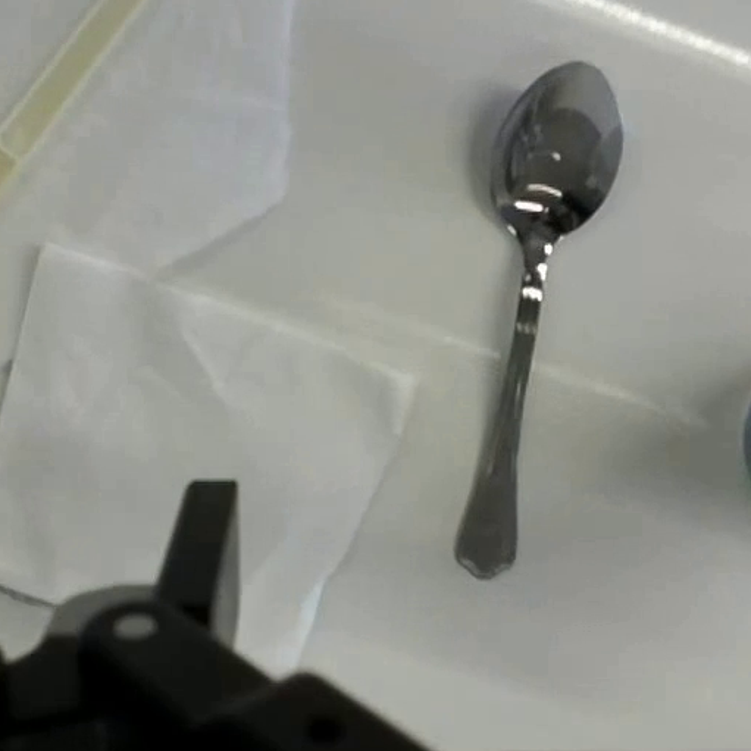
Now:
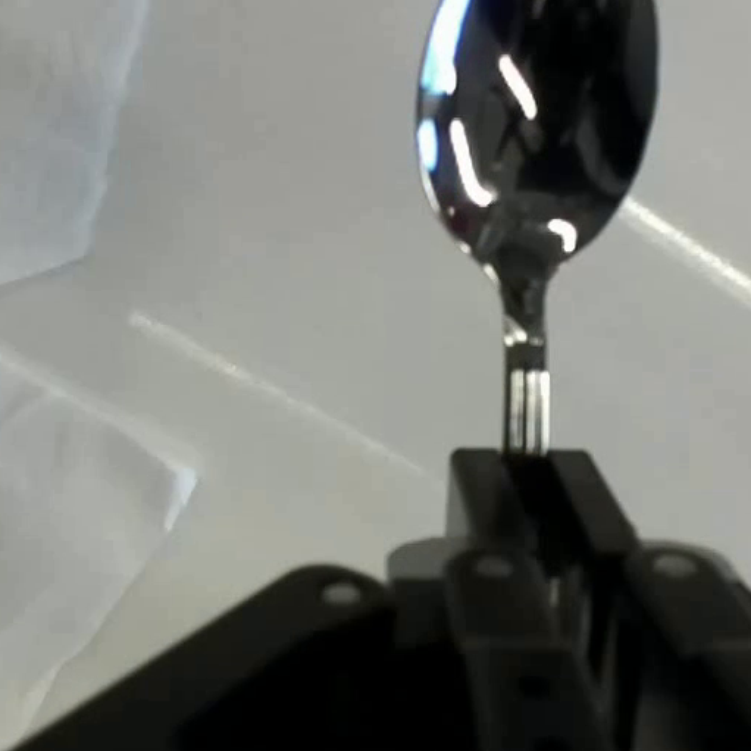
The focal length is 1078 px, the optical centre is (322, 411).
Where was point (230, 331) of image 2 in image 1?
[423, 241]
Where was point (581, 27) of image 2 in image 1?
moved
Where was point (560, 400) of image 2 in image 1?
out of view
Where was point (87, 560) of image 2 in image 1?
[332, 477]
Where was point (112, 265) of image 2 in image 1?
[308, 202]
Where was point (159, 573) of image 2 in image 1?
[398, 479]
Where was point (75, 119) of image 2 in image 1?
[254, 77]
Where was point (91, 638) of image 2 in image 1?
[348, 549]
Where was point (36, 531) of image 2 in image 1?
[283, 458]
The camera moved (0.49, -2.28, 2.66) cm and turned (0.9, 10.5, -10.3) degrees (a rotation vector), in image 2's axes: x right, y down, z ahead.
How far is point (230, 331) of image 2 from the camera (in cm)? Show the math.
In image 1: (423, 241)
Lens distortion: small
Corrected for the turn = (423, 241) rotated by (-0.9, -10.5, 10.3) degrees = (253, 262)
Disparity in y = 262 − 331 = -69 px
Pixels from centre = 262 − 411 = -149 px
Depth = (focal length × move down − pixels from centre × move ahead) / disparity = (1078 × (-2.28) − (-149) × 2.66) / (-69) = (-2457.84 − (-396.34)) / (-69) = -2061.5 / (-69) = 29.9 cm
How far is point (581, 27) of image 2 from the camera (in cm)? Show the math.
In image 1: it moved, so can't triangulate
Estimated depth ≈ 15.4 cm
